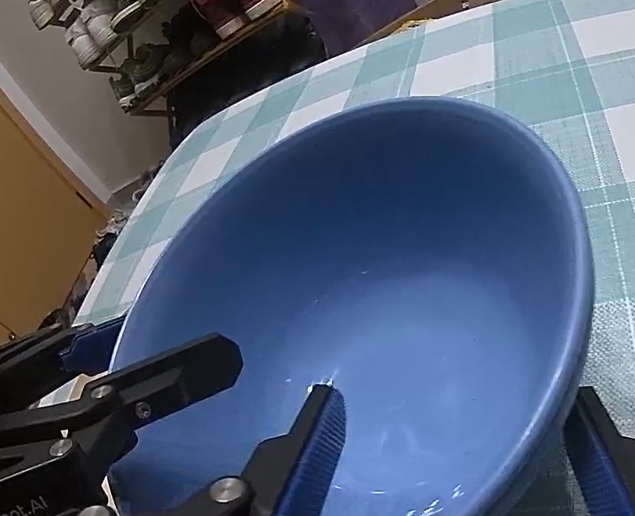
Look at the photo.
<question>At what distance from the camera does pixel (331,422) appear?</question>
<answer>Approx. 10.7 cm</answer>
<question>In this photo, does pixel (330,344) lie less than 10 cm from the point the shot was taken from?</question>
<answer>No</answer>
<question>Let me check the distance from pixel (331,422) to pixel (330,344).</question>
<answer>Approx. 9.8 cm</answer>
<question>Could you work out the distance between pixel (348,261) and pixel (629,38)?</question>
<answer>Approx. 29.2 cm</answer>
